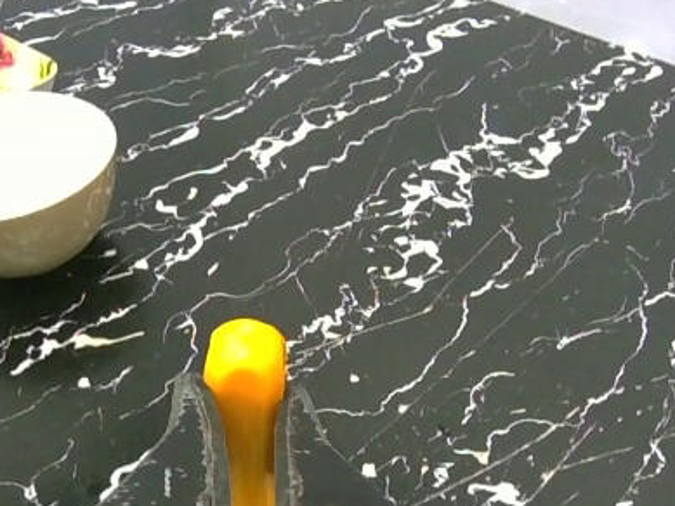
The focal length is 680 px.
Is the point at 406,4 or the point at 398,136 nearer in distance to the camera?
the point at 398,136

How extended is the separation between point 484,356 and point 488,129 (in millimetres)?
206

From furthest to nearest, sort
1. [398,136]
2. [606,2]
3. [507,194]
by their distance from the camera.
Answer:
1. [606,2]
2. [398,136]
3. [507,194]

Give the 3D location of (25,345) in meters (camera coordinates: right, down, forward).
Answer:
(-0.153, 0.045, 0.316)

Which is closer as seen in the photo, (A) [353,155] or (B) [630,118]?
(A) [353,155]

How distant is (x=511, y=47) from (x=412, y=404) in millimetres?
375

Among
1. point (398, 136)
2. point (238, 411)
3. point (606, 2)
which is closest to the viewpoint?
point (238, 411)

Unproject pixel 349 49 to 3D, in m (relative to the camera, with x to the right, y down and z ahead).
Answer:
(0.008, -0.162, 0.565)

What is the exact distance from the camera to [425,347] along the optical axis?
0.334 metres

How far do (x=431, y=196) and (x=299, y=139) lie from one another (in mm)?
100

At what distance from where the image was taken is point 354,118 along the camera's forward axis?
488mm

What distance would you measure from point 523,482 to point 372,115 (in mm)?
289

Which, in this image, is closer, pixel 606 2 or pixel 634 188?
pixel 634 188

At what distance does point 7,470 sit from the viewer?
0.266 metres

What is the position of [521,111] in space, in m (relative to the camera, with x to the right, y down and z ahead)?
(0.129, -0.099, 0.507)

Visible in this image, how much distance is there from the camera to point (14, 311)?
333 mm

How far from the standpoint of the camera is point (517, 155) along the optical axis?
464 mm

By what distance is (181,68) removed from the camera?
1.738 feet

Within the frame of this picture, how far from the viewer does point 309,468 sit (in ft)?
0.315

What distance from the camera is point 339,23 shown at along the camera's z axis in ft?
1.968

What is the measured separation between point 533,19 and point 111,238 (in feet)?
1.406

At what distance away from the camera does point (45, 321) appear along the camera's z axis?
1.079 feet

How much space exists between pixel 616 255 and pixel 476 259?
79mm
